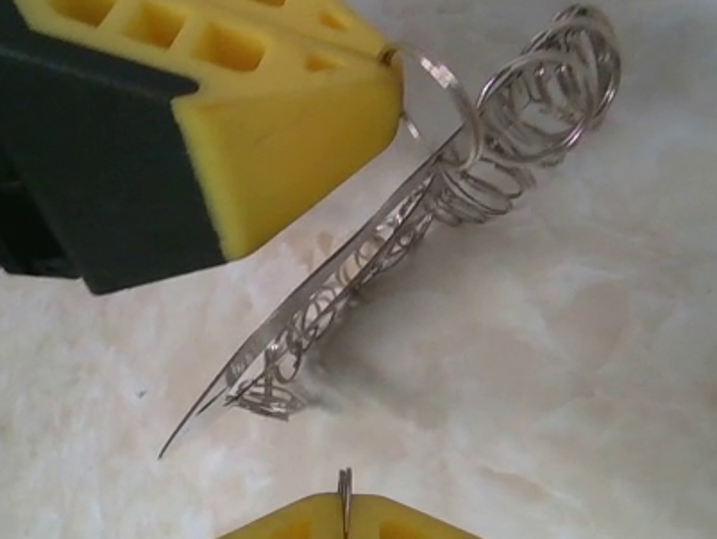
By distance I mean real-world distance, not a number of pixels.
Query: How far apart, point to point, are point x=705, y=169 and point x=294, y=79? No need to be exact.
Result: 142 mm.
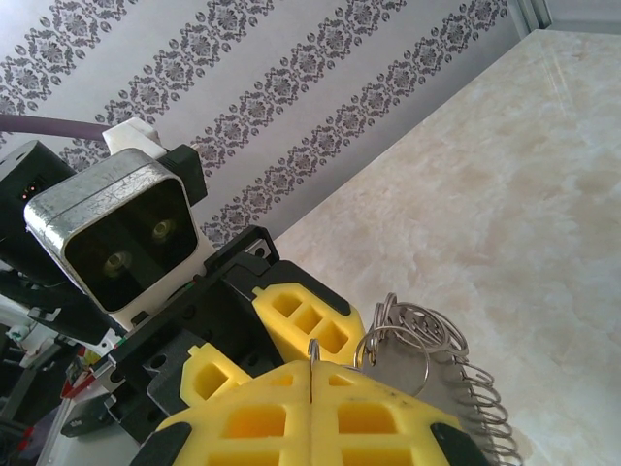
Query: How far apart, point to point, are point x=192, y=374 and point x=572, y=178? No need to be exact.
Result: 452 mm.
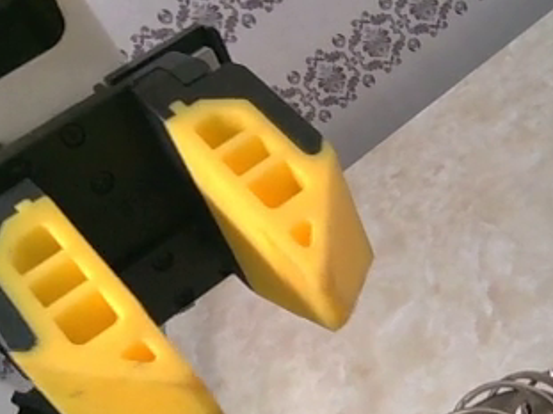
Query: How far apart, point to point, are point x=528, y=299 and point x=75, y=361? No need to be exact.
Result: 396 mm.
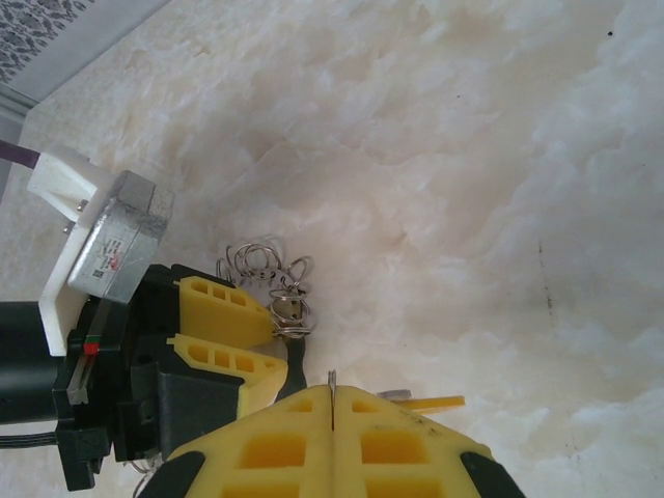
Query: How far apart, point to point, are point x=603, y=35 and point x=568, y=327? No need to be exact.
Result: 137 mm.
